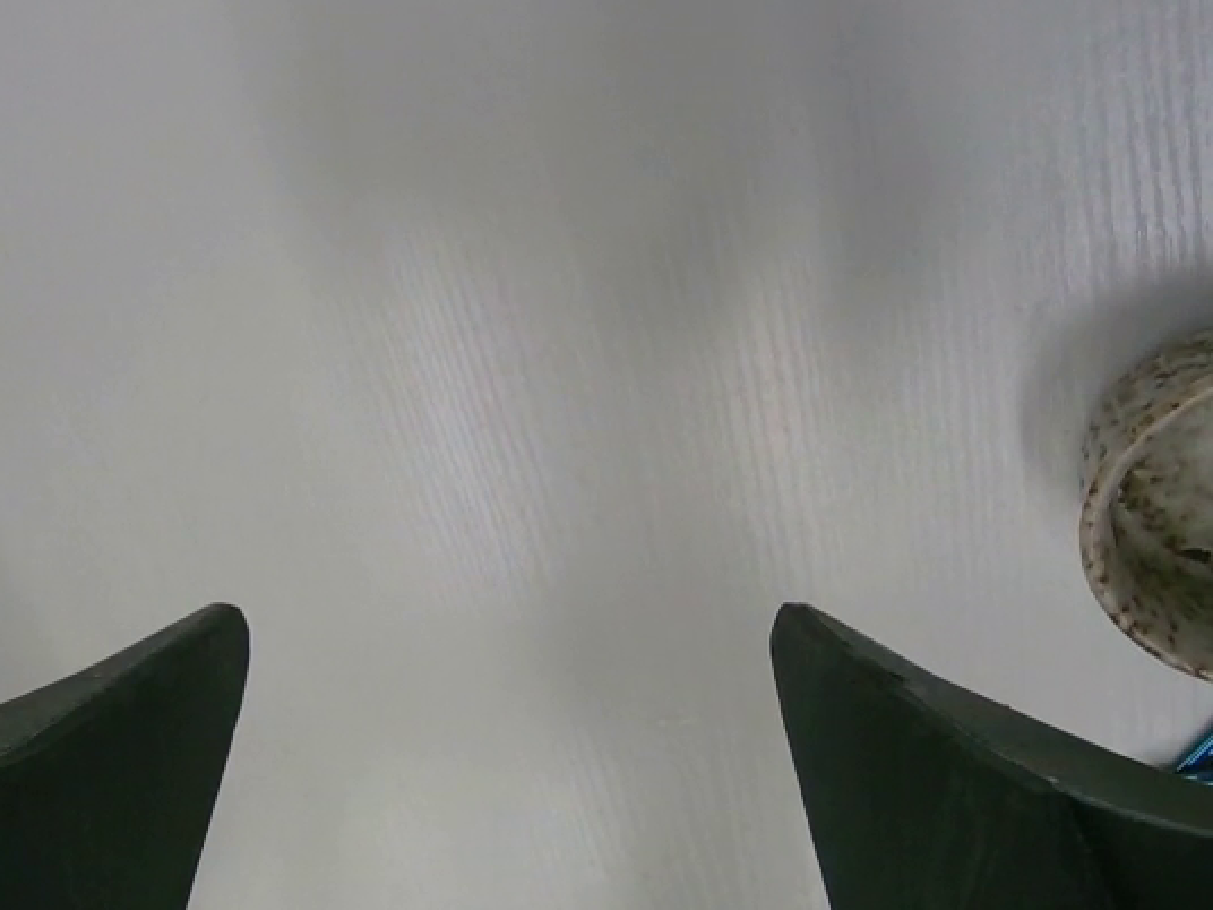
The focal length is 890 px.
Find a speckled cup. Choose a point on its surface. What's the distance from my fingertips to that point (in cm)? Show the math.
Where the fingertips would meet: at (507, 612), depth ≈ 14.9 cm
Speckled cup: at (1166, 530), depth ≈ 20.1 cm
Forward = object depth − fingertip depth = 20.1 − 14.9 = 5.2 cm
Right of the fingertips ≈ 15.0 cm
Down from the fingertips ≈ -1.1 cm
Distance = √(forward² + right² + down²) = √(5.2² + 15.0² + (-1.1)²) = 15.9 cm
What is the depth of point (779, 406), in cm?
23.0
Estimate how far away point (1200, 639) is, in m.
0.182
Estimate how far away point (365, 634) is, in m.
0.321
